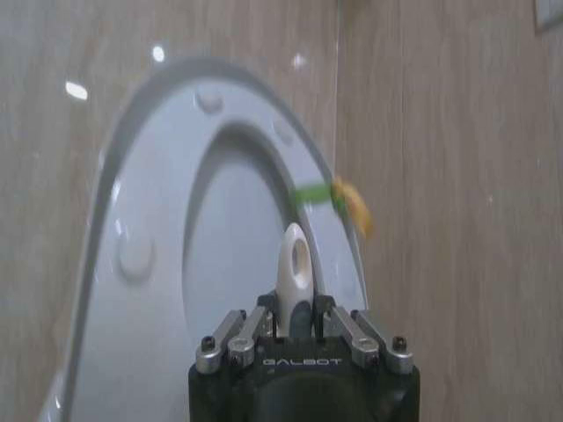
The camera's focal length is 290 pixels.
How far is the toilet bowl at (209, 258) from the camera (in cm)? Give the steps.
Physical size ≈ 36.4 cm
Edges: (88, 230), (364, 295)
Apparent size = √((364 − 88)² + (295 − 230)²) = 284 px
Depth = focal length × physical size / apparent size = 290 × 36.4 / 284 = 37.2 cm
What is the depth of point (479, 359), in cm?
57.4
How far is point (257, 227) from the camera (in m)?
0.454
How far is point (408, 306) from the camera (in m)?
0.711
